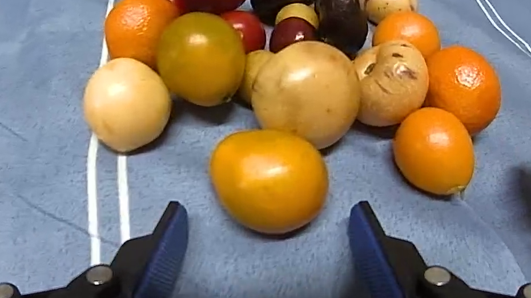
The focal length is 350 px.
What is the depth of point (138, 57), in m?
0.15
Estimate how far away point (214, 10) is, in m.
0.17
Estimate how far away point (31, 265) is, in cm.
10.3
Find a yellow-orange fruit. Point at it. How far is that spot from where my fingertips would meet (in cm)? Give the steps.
Where the fingertips would meet: pixel (266, 209), depth ≈ 13.1 cm
Yellow-orange fruit: pixel (268, 181), depth ≈ 10.9 cm
Forward = object depth - fingertip depth = 10.9 - 13.1 = -2.2 cm
Right of the fingertips ≈ 0.1 cm
Down from the fingertips ≈ -1.5 cm
Total distance = √(forward² + right² + down²) = √((-2.2)² + 0.1² + (-1.5)²) = 2.7 cm
